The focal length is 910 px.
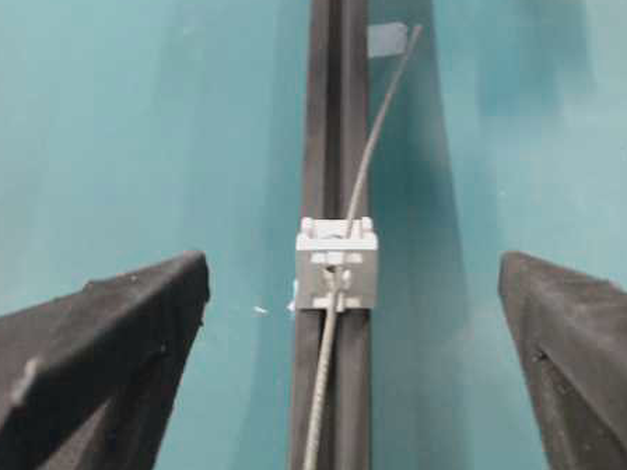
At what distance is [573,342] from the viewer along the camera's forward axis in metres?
0.106

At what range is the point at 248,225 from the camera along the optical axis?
295 mm

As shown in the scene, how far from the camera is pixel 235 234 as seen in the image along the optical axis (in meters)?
0.293

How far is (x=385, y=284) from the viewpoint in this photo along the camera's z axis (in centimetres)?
28.0

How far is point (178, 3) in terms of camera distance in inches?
14.27

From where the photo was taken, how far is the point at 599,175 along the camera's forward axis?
0.997 feet

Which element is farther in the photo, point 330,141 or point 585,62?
point 585,62

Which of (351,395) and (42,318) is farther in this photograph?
(351,395)

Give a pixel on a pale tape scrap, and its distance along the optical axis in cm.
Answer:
[386,37], 34.8 cm

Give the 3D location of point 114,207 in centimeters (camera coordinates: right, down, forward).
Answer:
(-6.5, -0.9, 30.1)

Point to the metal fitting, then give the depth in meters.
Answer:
(335,263), 0.213 meters

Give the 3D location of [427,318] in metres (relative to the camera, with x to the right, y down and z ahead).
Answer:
(0.034, 0.025, 0.272)

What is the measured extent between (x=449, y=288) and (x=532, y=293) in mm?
153

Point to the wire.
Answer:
[365,158]

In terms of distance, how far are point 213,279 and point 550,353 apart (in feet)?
0.576

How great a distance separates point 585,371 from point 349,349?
0.125 meters

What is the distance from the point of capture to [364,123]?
271 mm

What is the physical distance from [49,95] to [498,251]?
170mm

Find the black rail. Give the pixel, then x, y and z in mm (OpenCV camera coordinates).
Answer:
[335,60], at (7, -56, 291)

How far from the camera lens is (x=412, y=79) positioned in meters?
0.335

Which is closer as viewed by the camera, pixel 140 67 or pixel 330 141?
pixel 330 141
